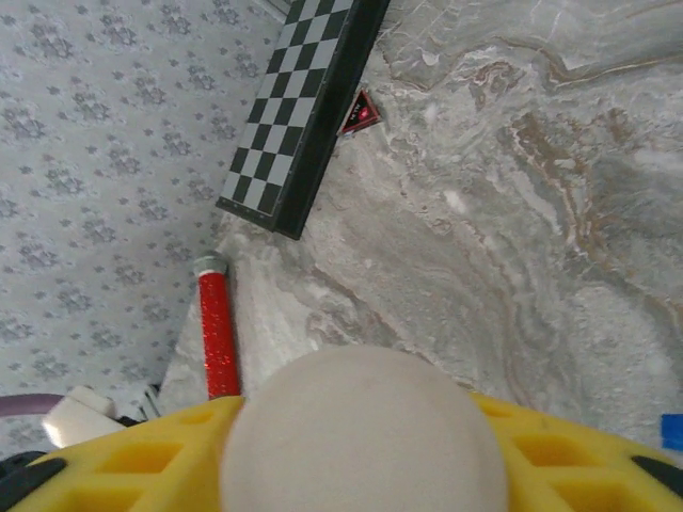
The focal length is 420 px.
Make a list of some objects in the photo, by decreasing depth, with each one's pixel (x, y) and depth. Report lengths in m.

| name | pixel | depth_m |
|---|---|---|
| red glitter tube | [221, 360] | 0.560 |
| black white chessboard box | [282, 156] | 0.546 |
| small red black triangle | [363, 113] | 0.503 |

